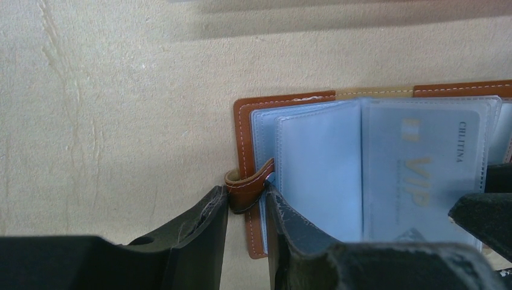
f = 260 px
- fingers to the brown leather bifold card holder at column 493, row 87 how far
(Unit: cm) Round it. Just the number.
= 17
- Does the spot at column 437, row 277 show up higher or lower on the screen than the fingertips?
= lower
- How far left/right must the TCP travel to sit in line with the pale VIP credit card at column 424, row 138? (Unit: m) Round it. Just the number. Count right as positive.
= +0.09
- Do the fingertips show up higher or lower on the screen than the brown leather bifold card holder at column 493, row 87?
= lower
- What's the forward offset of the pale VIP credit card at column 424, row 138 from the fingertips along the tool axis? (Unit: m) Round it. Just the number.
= 0.01
